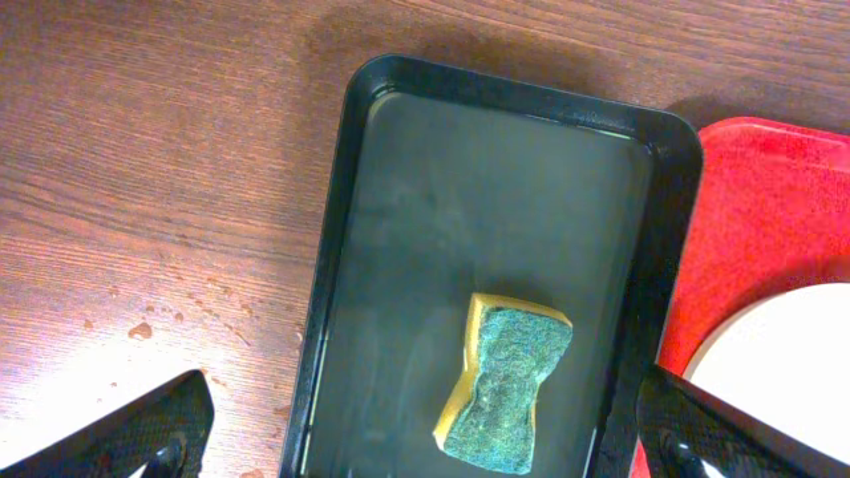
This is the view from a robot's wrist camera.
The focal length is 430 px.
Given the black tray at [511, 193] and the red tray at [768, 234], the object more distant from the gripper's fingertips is the red tray.
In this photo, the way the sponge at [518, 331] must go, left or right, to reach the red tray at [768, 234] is right.
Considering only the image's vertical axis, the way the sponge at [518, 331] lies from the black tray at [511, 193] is down.
